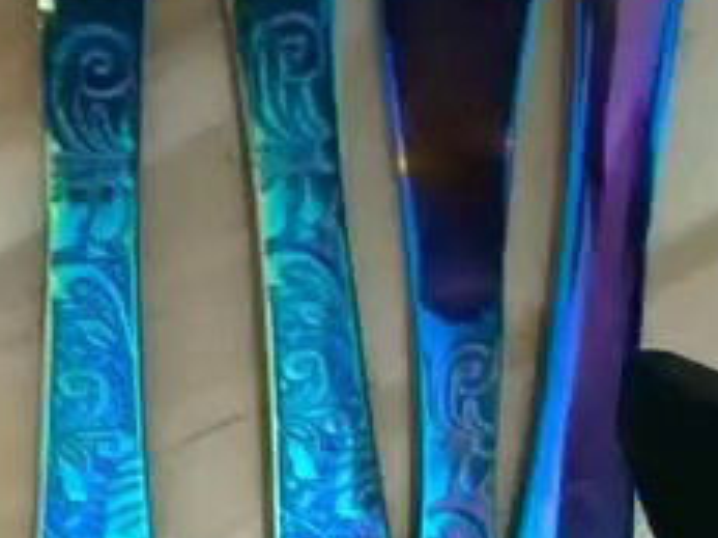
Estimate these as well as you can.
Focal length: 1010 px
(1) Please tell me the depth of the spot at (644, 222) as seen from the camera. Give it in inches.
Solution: 5.1 in
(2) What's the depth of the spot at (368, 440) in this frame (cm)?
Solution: 13.4 cm
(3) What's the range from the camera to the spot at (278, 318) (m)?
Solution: 0.122 m
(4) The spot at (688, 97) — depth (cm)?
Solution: 12.2 cm
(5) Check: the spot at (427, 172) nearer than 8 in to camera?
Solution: yes
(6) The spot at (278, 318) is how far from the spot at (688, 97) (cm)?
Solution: 5.4 cm
